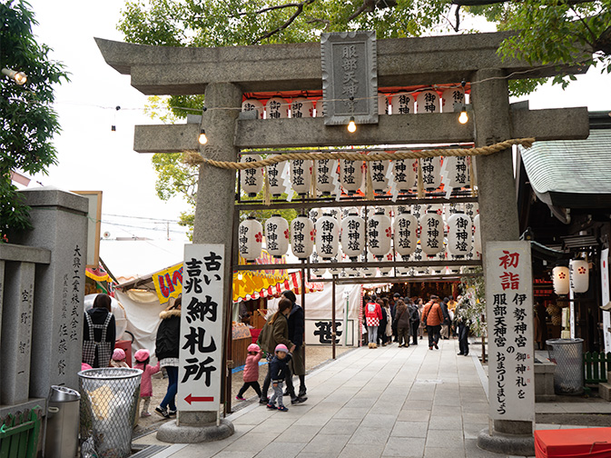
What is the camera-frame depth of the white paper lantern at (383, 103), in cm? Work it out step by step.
Opposite edges: (382, 93), (383, 114)
True span across the line of sight ≈ 34.0 cm
Apparent span = √((383 − 382)² + (114 − 93)²) = 21 px
Focal length ≈ 530 px
Depth = focal length × true span / apparent span = 530 × 34.0 / 21 = 858.1 cm
